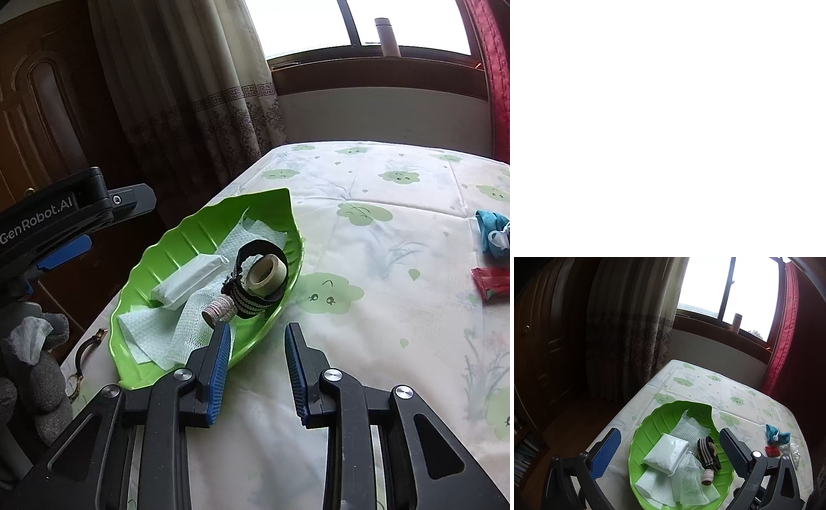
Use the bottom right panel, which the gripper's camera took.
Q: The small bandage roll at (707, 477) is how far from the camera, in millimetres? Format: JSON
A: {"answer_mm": 134}
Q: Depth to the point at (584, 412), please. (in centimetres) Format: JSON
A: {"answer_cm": 97}
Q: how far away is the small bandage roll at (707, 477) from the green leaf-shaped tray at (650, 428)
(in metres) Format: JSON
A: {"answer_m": 0.13}
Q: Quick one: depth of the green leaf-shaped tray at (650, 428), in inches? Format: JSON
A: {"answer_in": 8}
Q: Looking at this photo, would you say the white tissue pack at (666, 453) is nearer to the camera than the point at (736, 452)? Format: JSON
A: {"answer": false}
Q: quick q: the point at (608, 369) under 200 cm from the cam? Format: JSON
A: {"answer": true}
